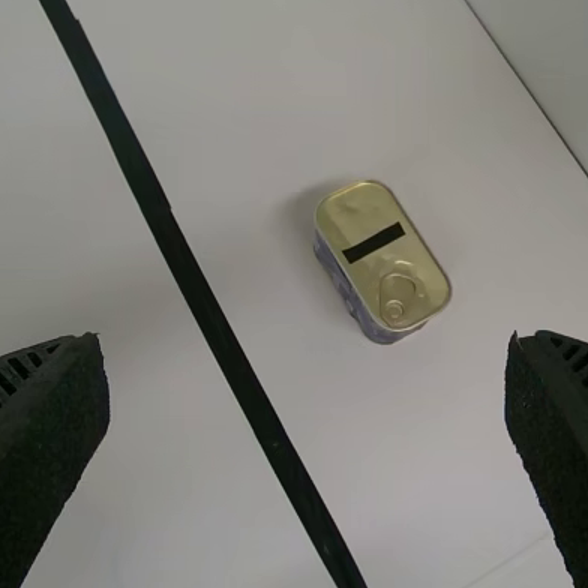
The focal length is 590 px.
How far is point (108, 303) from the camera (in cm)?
38.7
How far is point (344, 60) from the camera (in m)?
0.470
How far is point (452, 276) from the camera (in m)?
0.426
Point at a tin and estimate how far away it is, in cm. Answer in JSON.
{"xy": [392, 282], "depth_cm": 36.8}
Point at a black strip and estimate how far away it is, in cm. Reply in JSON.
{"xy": [141, 177], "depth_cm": 41.7}
